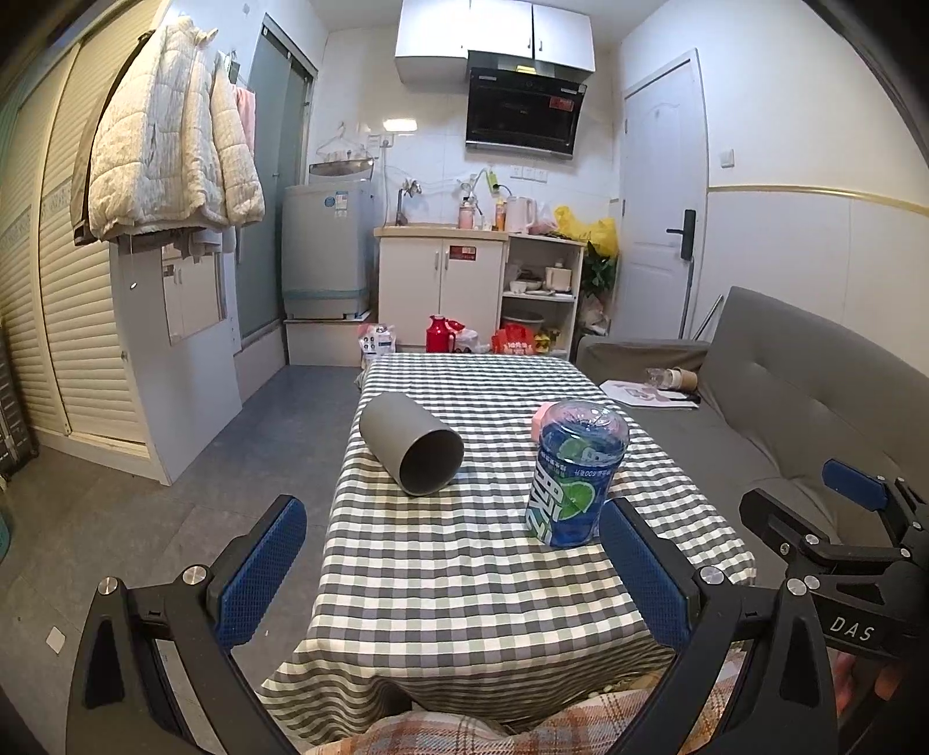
Operator: Compared with the grey cup, which side is the bottle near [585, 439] on in the image, left or right?
Robot: right
Operator: Is the grey cup too wide for gripper fingers that max out at 130 mm? Yes or no?
Robot: no
